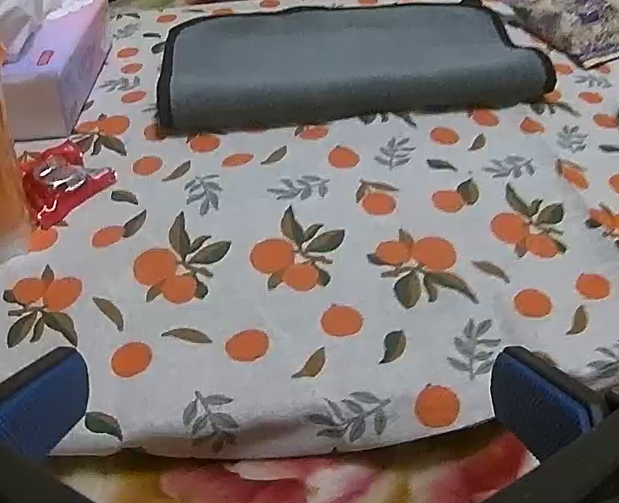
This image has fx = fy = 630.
Input: Work out how far point (24,201) is from the camera's viewpoint.
Output: 35.0 centimetres
Input: Quick one: depth of point (528,214)?
Output: 37.3 centimetres
Input: Which of point (400,333) and point (439,191) is at the front, depth-wise?
Output: point (400,333)
Input: I need to know: is point (405,470) over 20 centimetres from the camera? Yes or no?
Output: yes
Input: Measure the straight-line distance from point (528,214) to point (439,191).
Output: 5.9 centimetres
Input: At what distance from the camera does point (211,297) appear?
Output: 32.7 centimetres
Input: So how far away from us is point (594,284) in this picture?
Output: 32.7 centimetres
Input: Compute the norm of the vector from point (400,333) to point (211,297).
Output: 9.9 centimetres
